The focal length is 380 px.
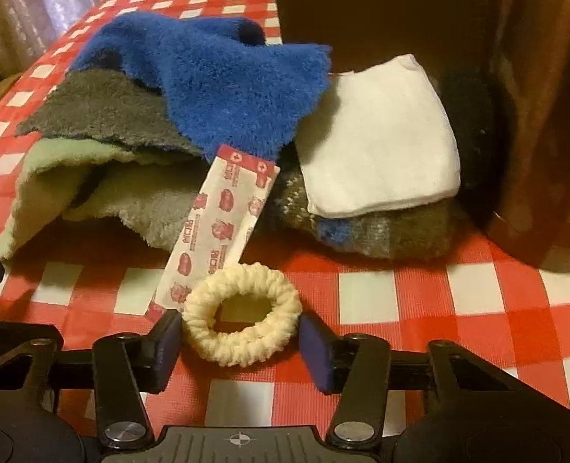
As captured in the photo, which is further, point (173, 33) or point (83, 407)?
point (173, 33)

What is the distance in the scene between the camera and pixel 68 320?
17.6cm

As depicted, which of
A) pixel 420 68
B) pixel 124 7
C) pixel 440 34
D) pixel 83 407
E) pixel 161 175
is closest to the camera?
pixel 83 407

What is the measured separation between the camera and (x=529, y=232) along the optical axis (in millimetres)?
167

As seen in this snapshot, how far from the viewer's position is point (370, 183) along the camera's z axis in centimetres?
16.7

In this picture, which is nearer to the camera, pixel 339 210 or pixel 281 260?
pixel 339 210

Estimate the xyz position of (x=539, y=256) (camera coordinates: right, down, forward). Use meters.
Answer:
(0.133, 0.013, 0.171)

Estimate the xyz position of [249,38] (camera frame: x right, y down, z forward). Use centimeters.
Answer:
(-2.0, -12.5, 23.1)

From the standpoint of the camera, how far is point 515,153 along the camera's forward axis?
0.15 meters

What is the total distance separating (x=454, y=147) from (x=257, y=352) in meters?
0.12

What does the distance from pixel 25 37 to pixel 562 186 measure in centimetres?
214.2

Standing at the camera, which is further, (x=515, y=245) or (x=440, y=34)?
(x=440, y=34)

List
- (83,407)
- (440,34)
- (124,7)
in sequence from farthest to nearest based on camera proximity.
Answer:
(124,7)
(440,34)
(83,407)

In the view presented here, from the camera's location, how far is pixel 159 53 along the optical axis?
212mm

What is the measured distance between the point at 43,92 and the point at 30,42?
171.5cm

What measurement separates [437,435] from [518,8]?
0.15m

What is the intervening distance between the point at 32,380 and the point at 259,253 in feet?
0.47

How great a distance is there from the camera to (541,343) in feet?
0.50

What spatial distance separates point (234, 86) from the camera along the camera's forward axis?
187 mm

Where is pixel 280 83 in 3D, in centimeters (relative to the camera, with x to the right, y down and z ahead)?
(-0.1, -7.1, 17.8)

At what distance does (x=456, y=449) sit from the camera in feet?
0.17

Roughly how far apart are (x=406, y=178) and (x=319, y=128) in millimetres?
50

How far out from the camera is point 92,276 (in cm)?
19.2
